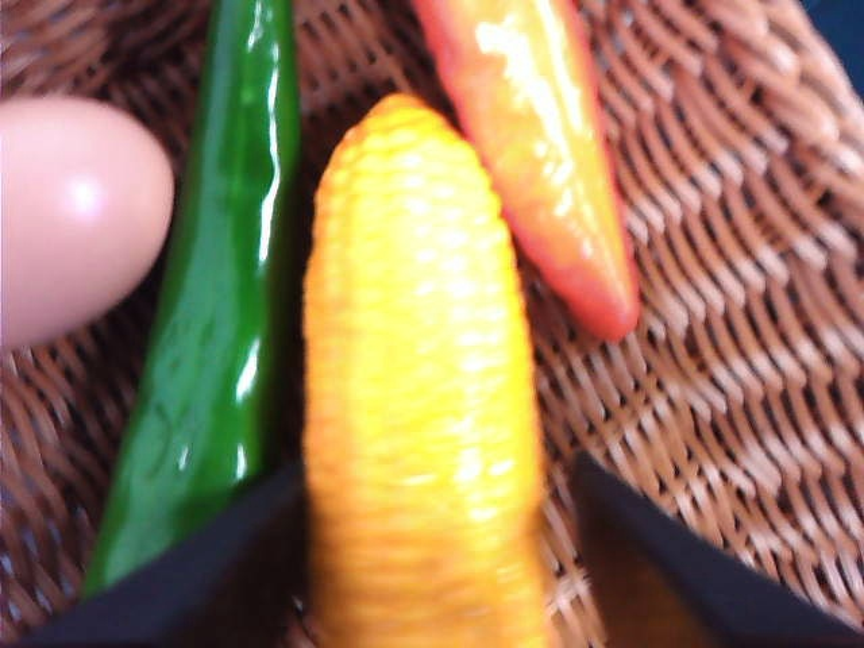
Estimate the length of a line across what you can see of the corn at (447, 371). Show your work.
Actual size ≈ 4.3 cm
Endpoints: (306, 380), (533, 367)
Apparent size = √((533 − 306)² + (380 − 367)²) = 227 px
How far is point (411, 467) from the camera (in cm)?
10.2
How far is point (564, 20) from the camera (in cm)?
12.1
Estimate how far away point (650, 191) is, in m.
0.141
